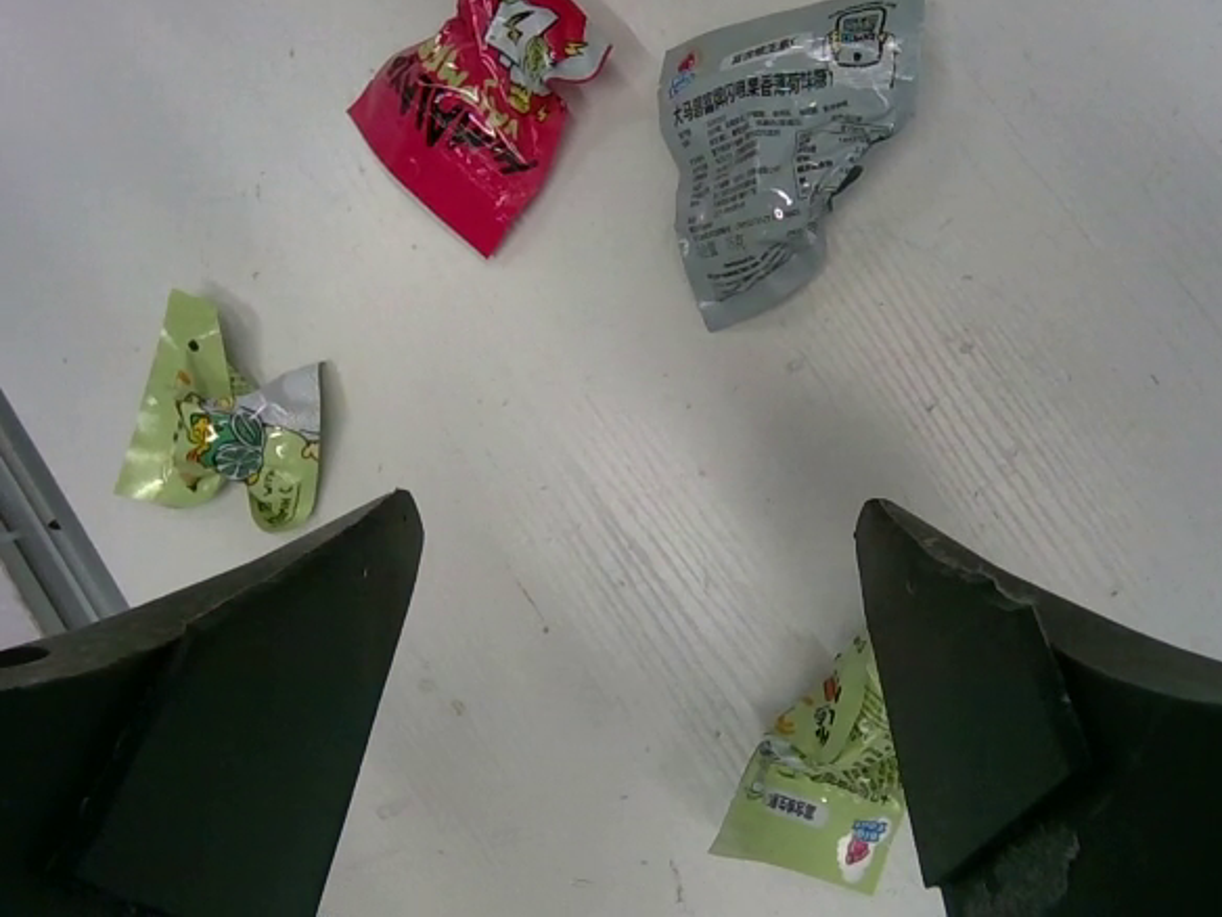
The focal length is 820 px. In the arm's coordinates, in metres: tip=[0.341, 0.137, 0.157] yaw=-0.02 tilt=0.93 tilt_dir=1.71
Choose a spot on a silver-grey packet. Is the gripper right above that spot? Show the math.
Silver-grey packet: at (775, 101)
Going straight down, the gripper lands at: (735, 485)
Gap right in the image ~ 0.016 m
Gap up in the image ~ 0.122 m
Image right, in the arm's axes = (cos(yaw), sin(yaw)) = (cos(-0.02), sin(-0.02)) = (1.000, -0.020)
Image up, in the arm's axes = (-sin(yaw), cos(yaw)) = (0.020, 1.000)
Move = gap right * image right + gap up * image up = 0.016 * (1.000, -0.020) + 0.122 * (0.020, 1.000) = (0.018, 0.122) m
Goal = tip + move = (0.341, 0.137) + (0.018, 0.122) = (0.359, 0.259) m
Distance to move = sqrt(0.018**2 + 0.122**2) = 0.123 m
Lined up (within 0.02 m)? 0.123 >= 0.02, so no
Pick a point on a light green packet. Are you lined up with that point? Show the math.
Light green packet: at (212, 430)
Going straight down, the gripper lands at: (735, 485)
Gap right in the image ~ -0.190 m
Gap up in the image ~ 0.017 m
Image right, in the arm's axes = (cos(yaw), sin(yaw)) = (cos(-0.02), sin(-0.02)) = (1.000, -0.020)
Image up, in the arm's axes = (-sin(yaw), cos(yaw)) = (0.020, 1.000)
Move = gap right * image right + gap up * image up = -0.190 * (1.000, -0.020) + 0.017 * (0.020, 1.000) = (-0.190, 0.021) m
Goal = tip + move = (0.341, 0.137) + (-0.190, 0.021) = (0.151, 0.158) m
Distance to move = sqrt((-0.190)**2 + 0.021**2) = 0.191 m
Lined up (within 0.02 m)? 0.191 >= 0.02, so no
